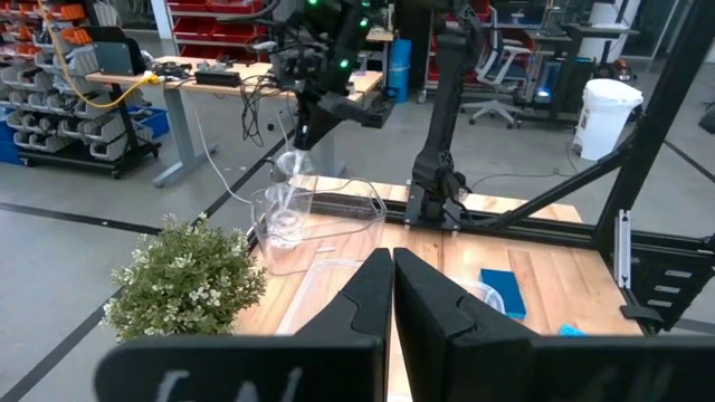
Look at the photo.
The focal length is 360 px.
**I'd like the distance from the camera to the workbench at column 255, row 70. In m, please. Use a full sentence.**
The camera is separated from the workbench at column 255, row 70 by 2.33 m.

**Distance from camera: which is greater, the white waste bin at column 606, row 112 or the spot at column 642, row 133? Use a full sentence.**
Between the white waste bin at column 606, row 112 and the spot at column 642, row 133, the greater distance from the camera belongs to the white waste bin at column 606, row 112.

**distance from the spot at column 266, row 67 to the workbench at column 255, row 70, in m? Use a full sentence.**
Measured point to point, the spot at column 266, row 67 and the workbench at column 255, row 70 are 0.09 m apart.

**Farther one, the spot at column 79, row 22 or the office chair at column 504, row 67? Use a full sentence.**
Of the pair the spot at column 79, row 22 and the office chair at column 504, row 67, the one farther out is the office chair at column 504, row 67.

